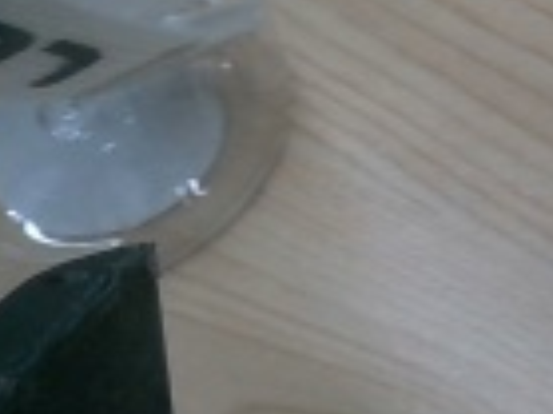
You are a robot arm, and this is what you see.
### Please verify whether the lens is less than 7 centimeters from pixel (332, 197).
no

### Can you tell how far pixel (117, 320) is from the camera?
About 8.3 centimeters from the camera.

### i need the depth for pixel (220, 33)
Pixel (220, 33) sits about 13.3 centimeters away.

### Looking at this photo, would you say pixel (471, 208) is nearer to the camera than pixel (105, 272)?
no

